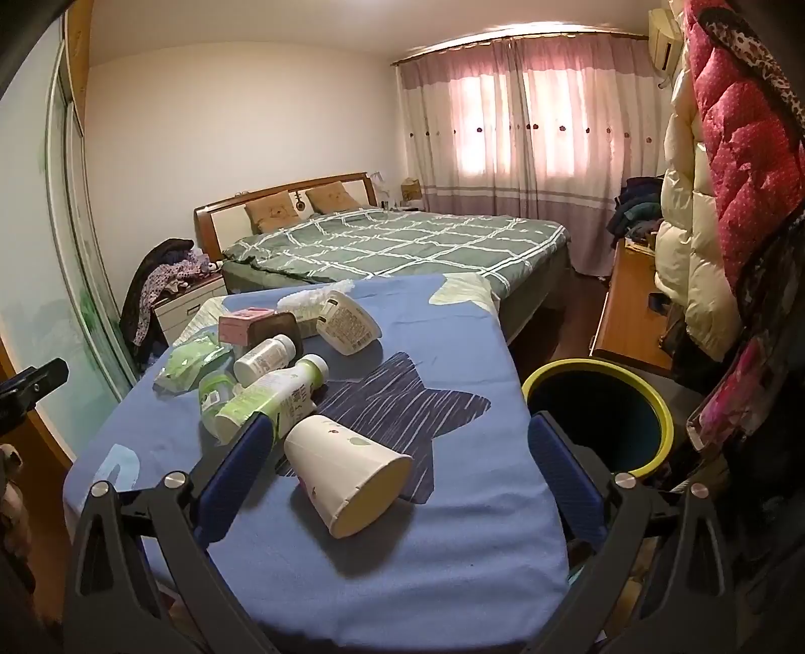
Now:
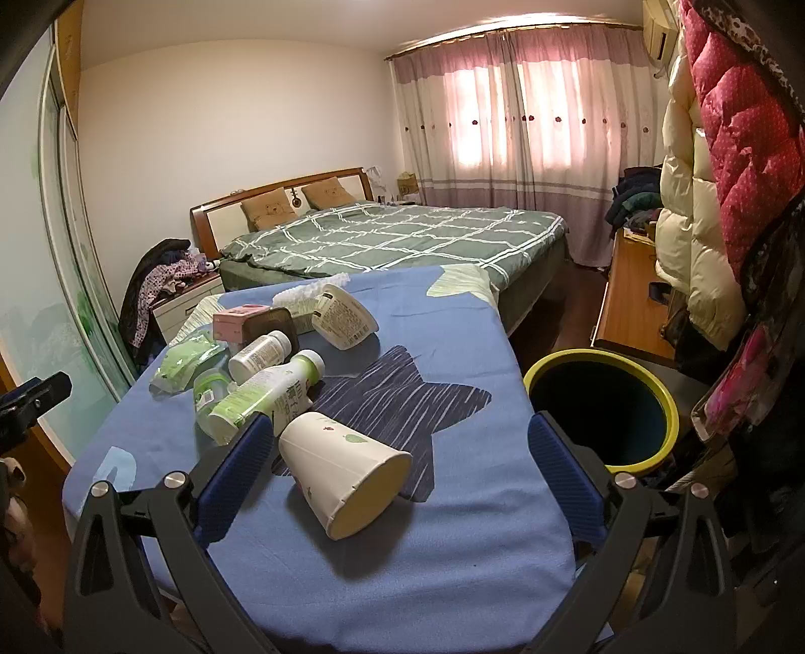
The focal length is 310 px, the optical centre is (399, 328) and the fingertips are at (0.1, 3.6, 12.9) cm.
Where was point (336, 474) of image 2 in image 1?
[340, 475]
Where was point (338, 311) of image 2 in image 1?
[343, 317]
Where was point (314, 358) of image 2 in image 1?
[318, 362]
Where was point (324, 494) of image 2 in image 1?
[328, 494]
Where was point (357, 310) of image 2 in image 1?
[362, 317]
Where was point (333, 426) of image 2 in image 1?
[338, 429]
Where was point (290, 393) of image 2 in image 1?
[295, 396]
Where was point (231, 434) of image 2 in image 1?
[233, 434]
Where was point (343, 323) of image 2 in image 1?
[348, 329]
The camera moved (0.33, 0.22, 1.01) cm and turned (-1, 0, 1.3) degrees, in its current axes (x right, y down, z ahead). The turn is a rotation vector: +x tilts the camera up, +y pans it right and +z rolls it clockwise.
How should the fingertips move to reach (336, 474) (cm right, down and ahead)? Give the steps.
In image 1: (340, 475)
Lens distortion: small
Without the rotation = (340, 475) rotated by (1, 0, -1.3) degrees = (344, 470)
Parallax in x = 344 - 336 = 8 px, too small to triangulate
Depth ≈ 18.6 cm
Right of the camera ≈ -4.2 cm
Down from the camera ≈ 9.6 cm
Offset = (right, down, depth) - fingertips = (-4.2, 9.6, 18.6) - (0.1, 3.6, 12.9) = (-4.3, 6.0, 5.7) cm
Between the fingers? no
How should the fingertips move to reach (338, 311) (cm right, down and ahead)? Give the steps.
In image 1: (343, 317)
Lens distortion: small
Without the rotation = (343, 317) rotated by (1, 0, -1.3) degrees = (343, 313)
Parallax in x = 343 - 338 = 5 px, too small to triangulate
Depth ≈ 37.7 cm
Right of the camera = (x - centre x) * depth / focal length = (338 - 399) * 37.7 / 310 = -7.4 cm
Down from the camera = (y - centre y) * depth / focal length = (311 - 328) * 37.7 / 310 = -2.1 cm
Offset = (right, down, depth) - fingertips = (-7.4, -2.1, 37.7) - (0.1, 3.6, 12.9) = (-7.5, -5.7, 24.8) cm
Between the fingers? no
